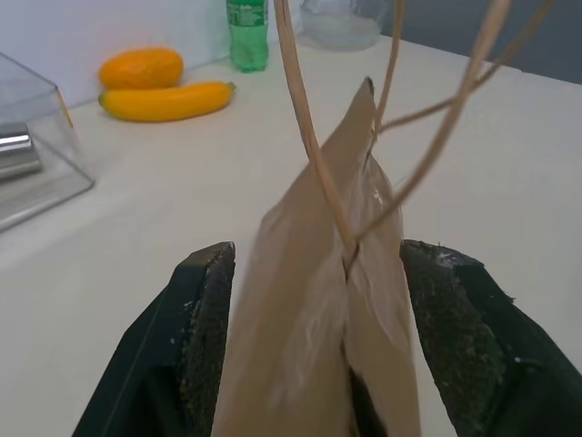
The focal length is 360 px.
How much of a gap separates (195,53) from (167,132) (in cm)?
21.4

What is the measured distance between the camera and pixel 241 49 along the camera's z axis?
54.8 centimetres

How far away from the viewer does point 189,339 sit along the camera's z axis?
0.208ft

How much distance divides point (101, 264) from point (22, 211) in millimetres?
115

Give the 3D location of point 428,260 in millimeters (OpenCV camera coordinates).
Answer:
(33, 10, 86)

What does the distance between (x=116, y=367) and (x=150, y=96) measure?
17.28 inches

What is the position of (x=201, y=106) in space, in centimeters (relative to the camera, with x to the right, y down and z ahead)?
(-11.0, -14.3, 45.1)

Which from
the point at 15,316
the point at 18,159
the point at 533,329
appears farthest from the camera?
the point at 18,159

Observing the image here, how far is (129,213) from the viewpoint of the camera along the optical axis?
32.7 centimetres

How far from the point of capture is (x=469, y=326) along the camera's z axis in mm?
68

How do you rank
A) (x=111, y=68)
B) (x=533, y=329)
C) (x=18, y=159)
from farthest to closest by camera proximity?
(x=111, y=68) → (x=18, y=159) → (x=533, y=329)

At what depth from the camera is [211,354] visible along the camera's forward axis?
74 mm

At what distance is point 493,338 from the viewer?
0.202 feet

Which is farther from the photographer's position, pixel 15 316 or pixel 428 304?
pixel 15 316

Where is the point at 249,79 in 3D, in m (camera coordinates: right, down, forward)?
(-0.061, -0.217, 0.552)

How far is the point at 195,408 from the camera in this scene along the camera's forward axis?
0.065 meters

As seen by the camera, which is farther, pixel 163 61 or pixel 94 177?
pixel 163 61

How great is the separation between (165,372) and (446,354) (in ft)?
0.186

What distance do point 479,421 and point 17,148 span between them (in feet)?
1.373

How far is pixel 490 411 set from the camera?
0.207 feet

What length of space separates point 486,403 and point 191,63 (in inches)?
24.22

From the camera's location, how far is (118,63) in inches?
18.38
